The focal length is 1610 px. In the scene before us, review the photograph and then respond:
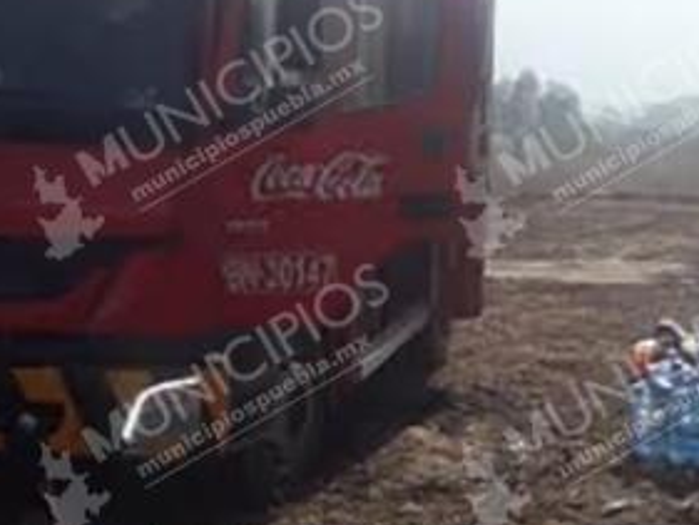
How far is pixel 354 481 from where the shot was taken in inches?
303

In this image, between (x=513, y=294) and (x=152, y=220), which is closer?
(x=152, y=220)

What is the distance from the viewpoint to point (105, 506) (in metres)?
7.16

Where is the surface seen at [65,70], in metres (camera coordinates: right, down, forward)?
(-1.09, -0.74, 6.28)

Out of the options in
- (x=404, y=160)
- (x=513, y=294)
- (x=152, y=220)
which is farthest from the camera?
(x=513, y=294)

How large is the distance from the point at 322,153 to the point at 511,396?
3.28 m

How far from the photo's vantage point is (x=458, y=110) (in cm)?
952

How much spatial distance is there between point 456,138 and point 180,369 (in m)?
3.81

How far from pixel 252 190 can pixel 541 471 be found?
2266 mm

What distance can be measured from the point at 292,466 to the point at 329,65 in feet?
6.08

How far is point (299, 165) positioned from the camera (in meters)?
6.95

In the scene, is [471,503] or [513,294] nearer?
[471,503]

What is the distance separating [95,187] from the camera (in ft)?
20.0

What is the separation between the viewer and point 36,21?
6334mm

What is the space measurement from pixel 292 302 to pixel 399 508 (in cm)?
105

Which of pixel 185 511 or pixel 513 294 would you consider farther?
pixel 513 294

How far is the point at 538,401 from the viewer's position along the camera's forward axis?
984 cm

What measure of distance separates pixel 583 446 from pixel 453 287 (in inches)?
103

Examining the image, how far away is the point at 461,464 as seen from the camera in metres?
8.06

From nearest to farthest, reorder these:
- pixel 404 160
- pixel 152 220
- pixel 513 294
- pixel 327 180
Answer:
pixel 152 220
pixel 327 180
pixel 404 160
pixel 513 294

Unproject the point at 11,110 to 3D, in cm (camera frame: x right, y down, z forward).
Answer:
(-128, -58, 619)

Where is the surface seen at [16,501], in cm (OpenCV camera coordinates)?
(-146, 105, 717)

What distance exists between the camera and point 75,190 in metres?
6.11
